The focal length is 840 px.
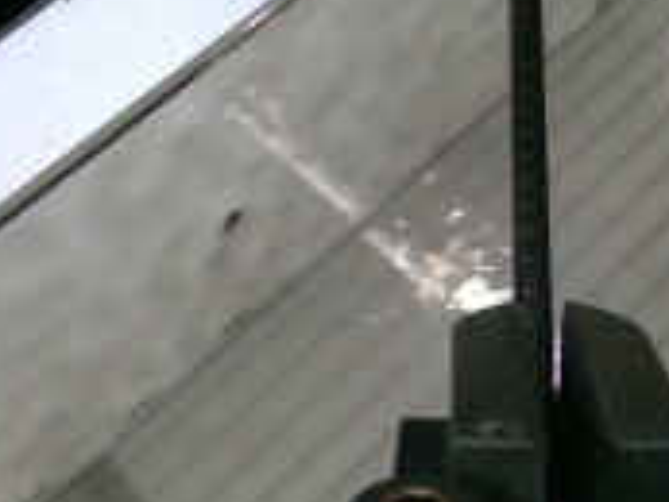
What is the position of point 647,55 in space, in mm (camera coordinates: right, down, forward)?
(87, -54, 226)

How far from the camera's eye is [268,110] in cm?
18.0

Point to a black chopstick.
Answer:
[527, 94]

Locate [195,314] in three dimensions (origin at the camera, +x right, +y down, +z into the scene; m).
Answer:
(-0.032, 0.015, 0.204)

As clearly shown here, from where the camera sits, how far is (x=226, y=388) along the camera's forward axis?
0.210m

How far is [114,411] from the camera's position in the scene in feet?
0.675

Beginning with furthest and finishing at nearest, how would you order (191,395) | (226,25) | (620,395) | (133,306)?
(226,25), (191,395), (133,306), (620,395)

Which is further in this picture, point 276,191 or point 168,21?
point 168,21

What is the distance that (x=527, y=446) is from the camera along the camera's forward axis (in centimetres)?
7.1

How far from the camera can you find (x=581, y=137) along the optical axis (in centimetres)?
21.9

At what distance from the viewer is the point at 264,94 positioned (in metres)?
0.177

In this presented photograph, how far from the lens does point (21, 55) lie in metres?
0.292

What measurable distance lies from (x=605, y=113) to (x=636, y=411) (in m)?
0.163

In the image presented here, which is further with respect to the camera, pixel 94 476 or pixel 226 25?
pixel 226 25

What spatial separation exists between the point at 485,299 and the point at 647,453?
0.136 meters

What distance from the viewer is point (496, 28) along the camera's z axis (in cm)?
21.2

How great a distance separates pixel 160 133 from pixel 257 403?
0.073m

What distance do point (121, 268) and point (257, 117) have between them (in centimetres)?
4.2
